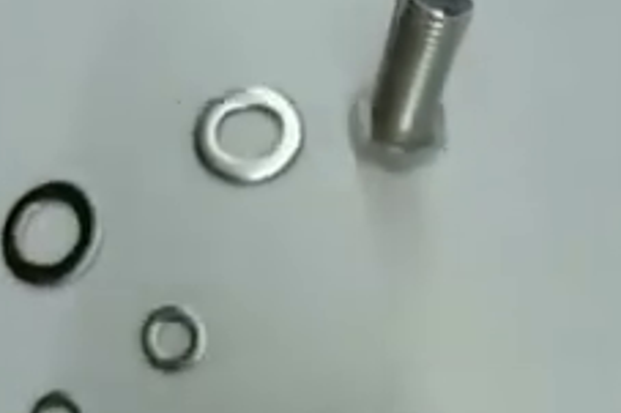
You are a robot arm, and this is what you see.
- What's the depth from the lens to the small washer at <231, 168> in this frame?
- The camera is separated from the small washer at <231, 168> by 18.2 centimeters.
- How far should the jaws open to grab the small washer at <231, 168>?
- The true width of the small washer at <231, 168> is 3.6 centimeters.
